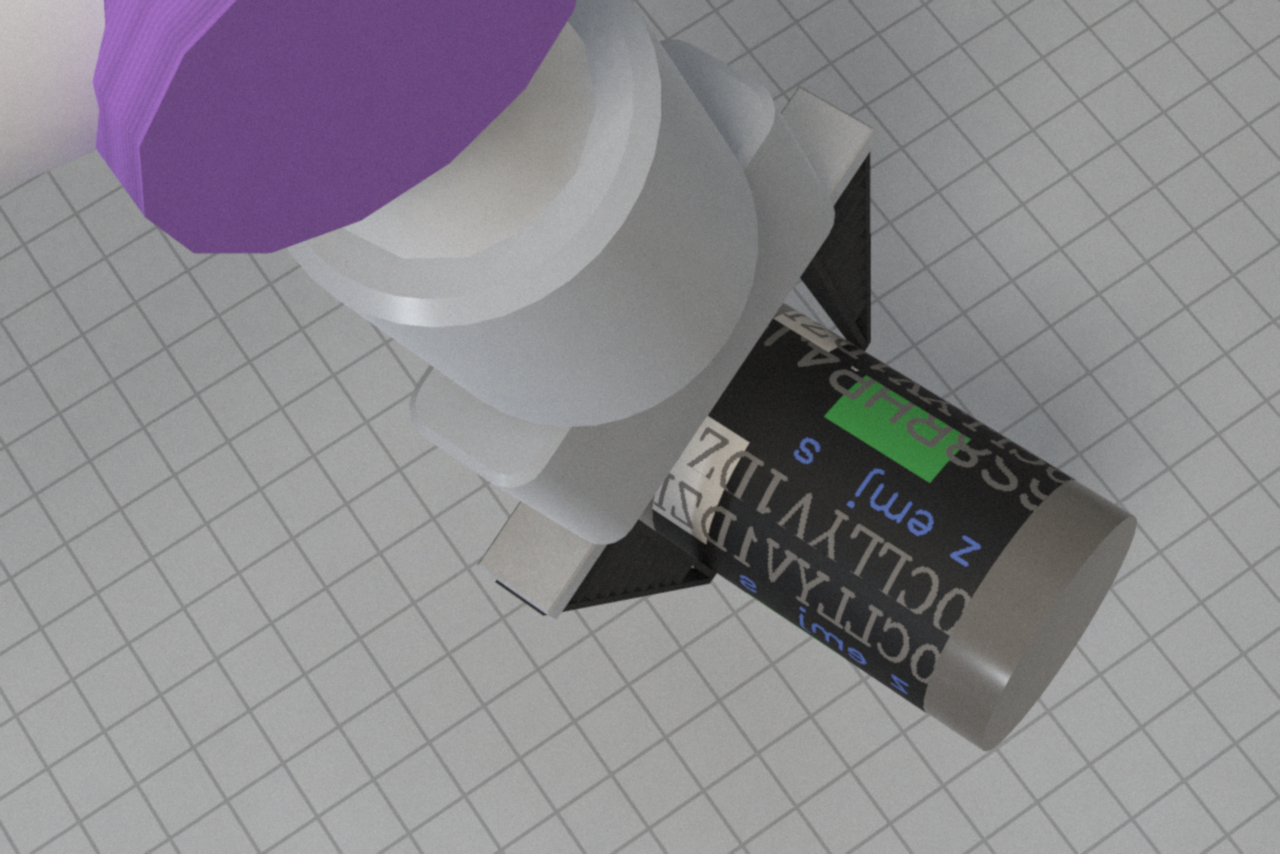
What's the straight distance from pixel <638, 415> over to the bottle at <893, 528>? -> 106 millimeters
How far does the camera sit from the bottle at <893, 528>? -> 471 millimeters
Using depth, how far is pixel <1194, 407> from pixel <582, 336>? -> 435 millimeters
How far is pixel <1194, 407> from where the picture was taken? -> 708 millimeters
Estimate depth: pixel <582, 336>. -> 314 millimeters
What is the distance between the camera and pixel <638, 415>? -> 383 millimeters
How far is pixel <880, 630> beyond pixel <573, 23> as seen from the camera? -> 176 millimeters
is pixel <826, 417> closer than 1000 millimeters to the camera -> Yep
